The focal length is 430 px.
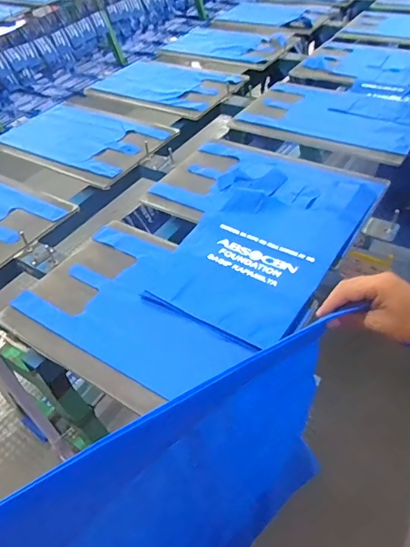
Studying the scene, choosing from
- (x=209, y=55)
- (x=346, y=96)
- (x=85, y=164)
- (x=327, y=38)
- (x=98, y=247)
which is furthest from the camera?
(x=327, y=38)

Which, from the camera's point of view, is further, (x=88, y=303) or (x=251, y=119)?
(x=251, y=119)

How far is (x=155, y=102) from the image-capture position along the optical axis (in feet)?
5.628

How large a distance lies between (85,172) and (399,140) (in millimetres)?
1008

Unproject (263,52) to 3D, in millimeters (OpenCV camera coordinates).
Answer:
(274, -1031, 1978)

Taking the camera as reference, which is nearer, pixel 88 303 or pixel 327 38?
pixel 88 303

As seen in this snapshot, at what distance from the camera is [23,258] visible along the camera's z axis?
110.1cm

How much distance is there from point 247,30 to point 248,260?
5.634 ft

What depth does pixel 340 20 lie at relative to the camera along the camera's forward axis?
2318mm

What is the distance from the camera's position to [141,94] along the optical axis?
182.2 cm

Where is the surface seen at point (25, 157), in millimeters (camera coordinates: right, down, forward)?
(-612, -393, 1448)

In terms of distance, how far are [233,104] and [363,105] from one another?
483 millimetres

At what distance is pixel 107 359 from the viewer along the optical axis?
0.857 m

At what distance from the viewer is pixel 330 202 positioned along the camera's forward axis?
1109 mm

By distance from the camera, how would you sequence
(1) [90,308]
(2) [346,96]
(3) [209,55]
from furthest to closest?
1. (3) [209,55]
2. (2) [346,96]
3. (1) [90,308]

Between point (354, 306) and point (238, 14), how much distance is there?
249.4 cm

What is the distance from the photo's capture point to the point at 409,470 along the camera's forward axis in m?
1.168

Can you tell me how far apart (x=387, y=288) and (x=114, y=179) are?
1.036 m

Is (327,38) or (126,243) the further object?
(327,38)

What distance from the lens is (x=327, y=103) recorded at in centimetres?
157.2

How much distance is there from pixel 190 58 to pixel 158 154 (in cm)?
109.8

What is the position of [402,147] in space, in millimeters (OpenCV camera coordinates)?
(606, -387, 1303)

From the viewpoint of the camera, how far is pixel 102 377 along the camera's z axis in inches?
32.02
